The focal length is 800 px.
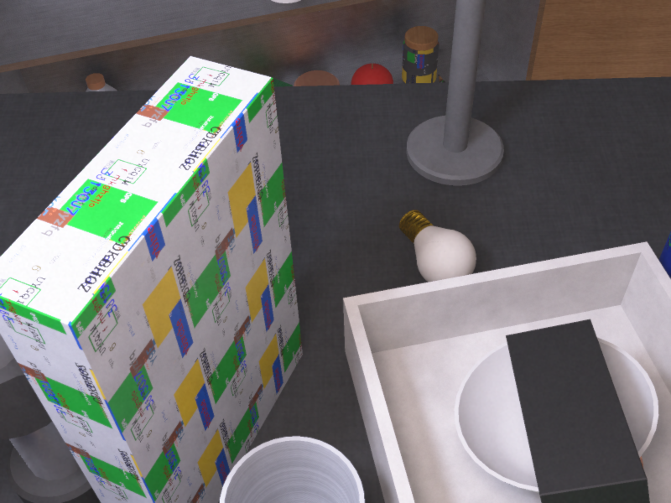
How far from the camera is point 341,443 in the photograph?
64.0 cm

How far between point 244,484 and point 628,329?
1.204 feet

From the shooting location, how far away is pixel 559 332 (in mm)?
581

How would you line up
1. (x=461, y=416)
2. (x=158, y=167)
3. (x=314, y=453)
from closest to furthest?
(x=158, y=167)
(x=314, y=453)
(x=461, y=416)

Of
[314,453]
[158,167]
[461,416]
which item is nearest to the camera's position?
[158,167]

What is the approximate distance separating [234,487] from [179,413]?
0.221ft

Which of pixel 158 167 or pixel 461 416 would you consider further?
pixel 461 416

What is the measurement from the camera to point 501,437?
60.7 centimetres

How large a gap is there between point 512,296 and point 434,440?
13.7 centimetres

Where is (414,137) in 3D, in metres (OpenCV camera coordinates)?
(0.085, -0.121, 0.857)

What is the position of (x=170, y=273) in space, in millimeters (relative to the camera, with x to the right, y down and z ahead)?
(-89, 12, 431)

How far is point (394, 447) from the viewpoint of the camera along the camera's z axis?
21.81 inches

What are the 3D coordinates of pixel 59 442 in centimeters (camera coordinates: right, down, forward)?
(-19.2, 13.3, 56.0)

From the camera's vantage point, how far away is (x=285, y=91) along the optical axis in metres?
0.94

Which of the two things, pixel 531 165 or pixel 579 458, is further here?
pixel 531 165

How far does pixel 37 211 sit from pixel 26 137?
0.402 ft

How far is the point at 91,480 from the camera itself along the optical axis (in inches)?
20.85

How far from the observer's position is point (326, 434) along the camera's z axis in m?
0.65

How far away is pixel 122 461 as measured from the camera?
0.47 m

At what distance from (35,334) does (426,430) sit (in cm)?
35.1

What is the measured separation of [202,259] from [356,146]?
1.441ft

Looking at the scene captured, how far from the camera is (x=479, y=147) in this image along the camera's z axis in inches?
33.21
